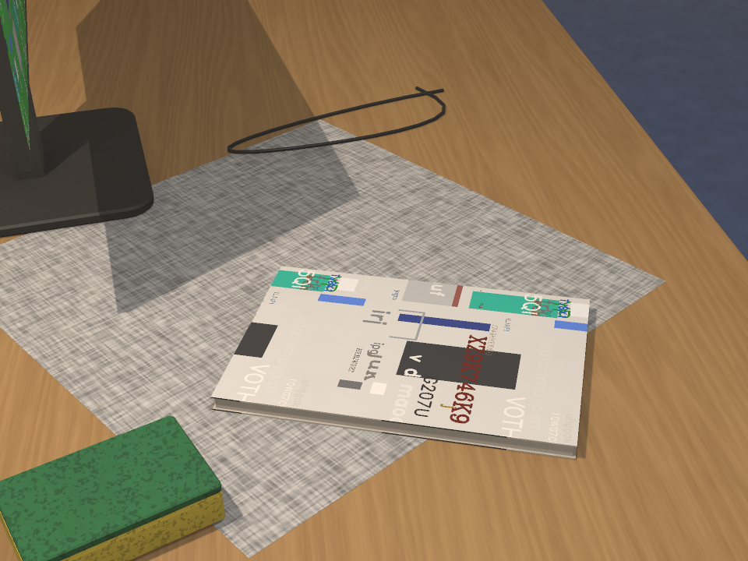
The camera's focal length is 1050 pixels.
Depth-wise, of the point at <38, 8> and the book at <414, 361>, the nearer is the book at <414, 361>.
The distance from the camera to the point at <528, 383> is 69.1cm.
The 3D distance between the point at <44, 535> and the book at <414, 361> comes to 26.6cm.
